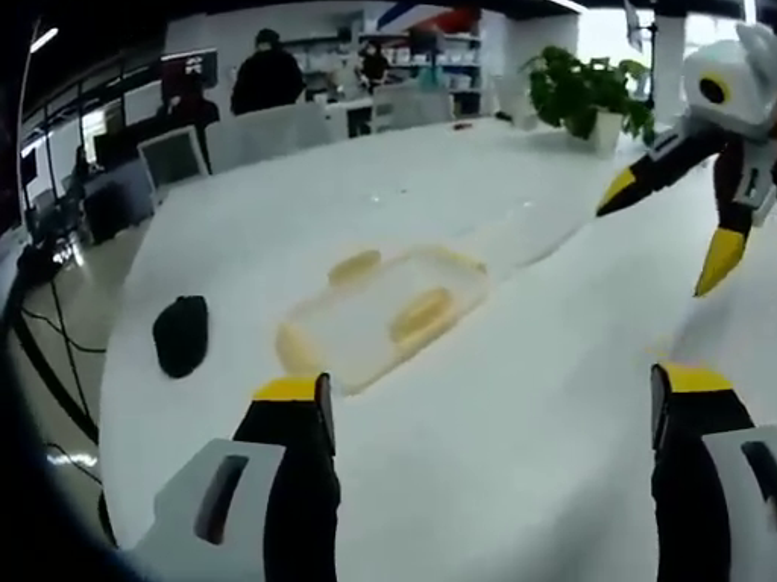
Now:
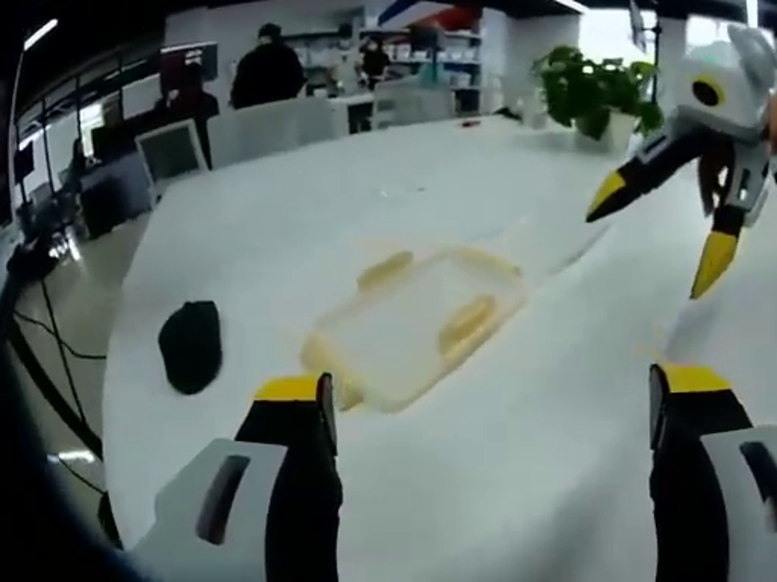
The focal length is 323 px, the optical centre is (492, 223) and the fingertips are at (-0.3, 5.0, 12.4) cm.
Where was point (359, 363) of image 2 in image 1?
[329, 351]
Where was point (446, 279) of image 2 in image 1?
[416, 275]
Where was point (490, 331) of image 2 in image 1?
[448, 324]
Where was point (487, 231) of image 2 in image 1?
[460, 230]
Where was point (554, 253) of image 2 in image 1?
[527, 251]
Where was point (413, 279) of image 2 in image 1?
[382, 275]
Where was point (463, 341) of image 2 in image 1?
[417, 332]
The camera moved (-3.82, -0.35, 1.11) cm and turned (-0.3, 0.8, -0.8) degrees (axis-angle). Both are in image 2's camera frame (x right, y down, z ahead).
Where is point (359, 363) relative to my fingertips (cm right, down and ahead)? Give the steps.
In image 1: (329, 351)
Lens distortion: too large to triangulate
Depth ≈ 20.1 cm
Right of the camera ≈ -9.5 cm
Down from the camera ≈ 10.0 cm
Offset = (right, down, depth) - fingertips = (-9.5, 10.0, 20.1) - (-0.3, 5.0, 12.4) = (-9.2, 5.0, 7.7) cm
Would the fingertips close on that exact spot? no
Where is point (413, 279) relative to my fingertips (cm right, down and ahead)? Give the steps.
In image 1: (382, 275)
Lens distortion: small
Corrected for the turn = (382, 275) rotated by (0.3, -0.8, 0.8) degrees = (376, 272)
Parallax in x = 376 - 413 = -37 px
Pixels from centre = 376 - 492 = -116 px
Depth = (focal length × move right - pixels from centre × move ahead) / parallax = (323 × (-3.82) - (-116) × 1.11) / (-37) = (-1233.86 - (-128.76)) / (-37) = -1105.1 / (-37) = 29.9 cm
Right of the camera ≈ -7.6 cm
Down from the camera ≈ 5.4 cm
Offset = (right, down, depth) - fingertips = (-7.6, 5.4, 29.9) - (-0.3, 5.0, 12.4) = (-7.3, 0.4, 17.5) cm
Would the fingertips close on that exact spot? no
